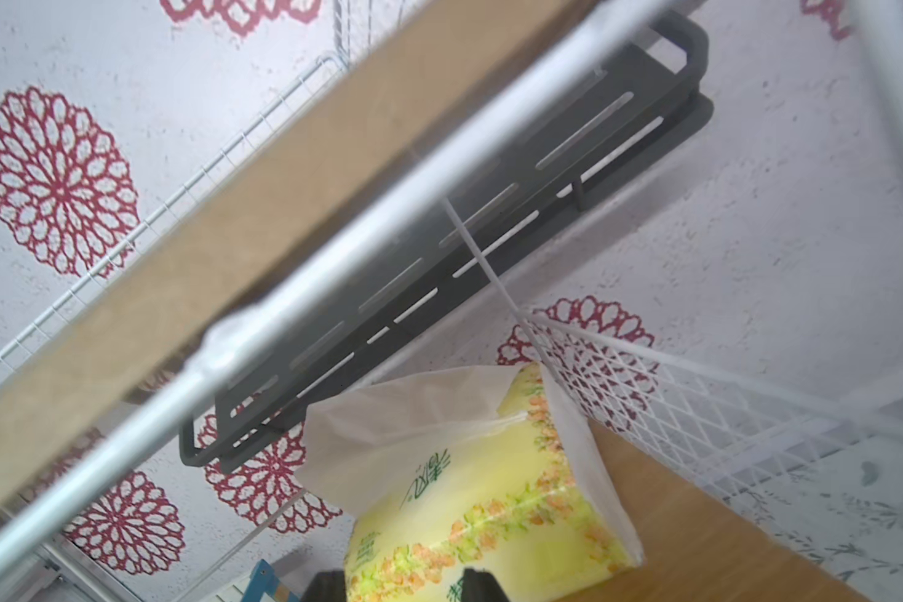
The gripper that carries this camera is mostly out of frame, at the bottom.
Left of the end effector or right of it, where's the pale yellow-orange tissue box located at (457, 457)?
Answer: Right, no doubt.
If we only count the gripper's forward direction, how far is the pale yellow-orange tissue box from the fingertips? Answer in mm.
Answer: 91 mm in the pointing direction.
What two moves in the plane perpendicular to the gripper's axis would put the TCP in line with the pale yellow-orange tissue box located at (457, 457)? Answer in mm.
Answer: Go 25 mm right and 34 mm down.
